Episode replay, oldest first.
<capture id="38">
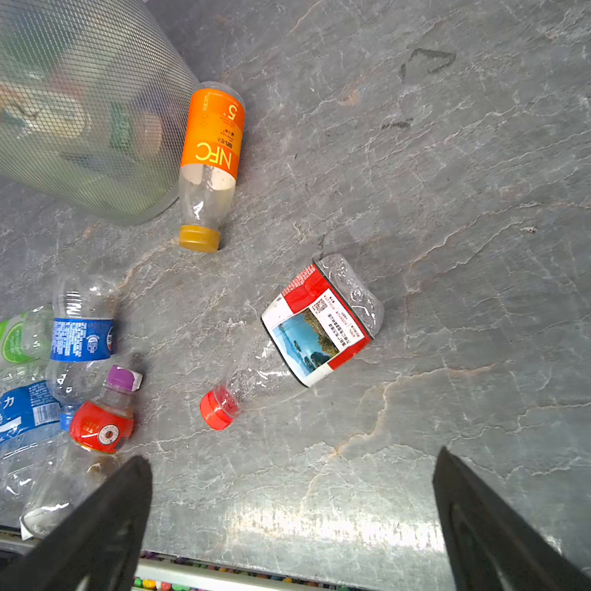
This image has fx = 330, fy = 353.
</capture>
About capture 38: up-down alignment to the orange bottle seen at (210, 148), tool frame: Up: 5.2 cm
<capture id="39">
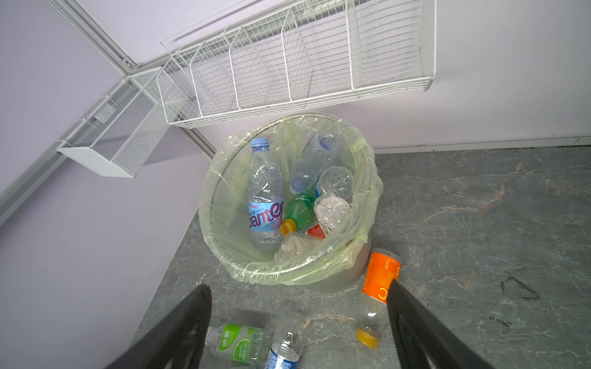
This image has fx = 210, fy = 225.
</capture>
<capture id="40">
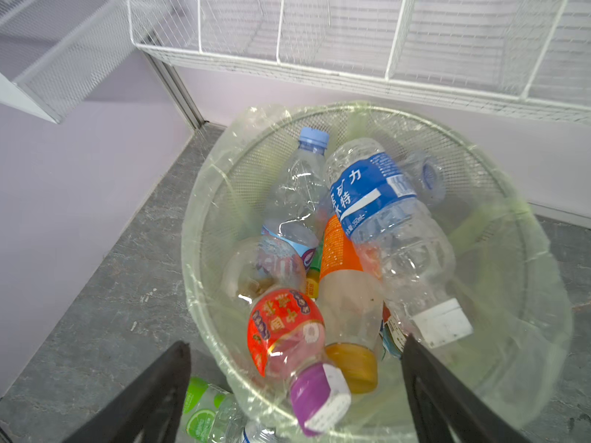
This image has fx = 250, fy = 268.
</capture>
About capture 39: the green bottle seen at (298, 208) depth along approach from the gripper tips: 29.5 cm
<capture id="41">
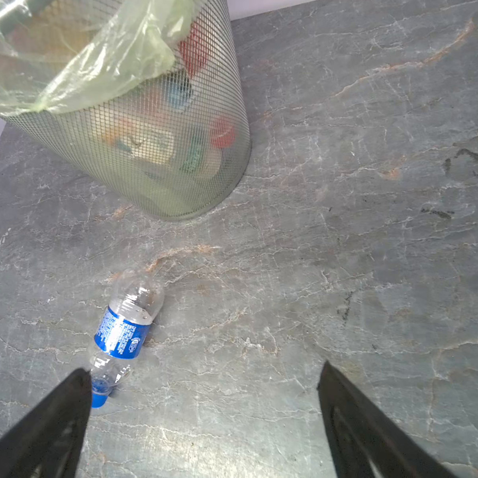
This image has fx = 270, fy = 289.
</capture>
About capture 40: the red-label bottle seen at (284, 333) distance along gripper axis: 4.6 cm
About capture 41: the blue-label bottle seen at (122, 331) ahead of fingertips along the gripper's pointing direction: 16.4 cm
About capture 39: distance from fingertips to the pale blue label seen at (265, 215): 27.5 cm
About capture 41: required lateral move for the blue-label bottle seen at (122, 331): Left
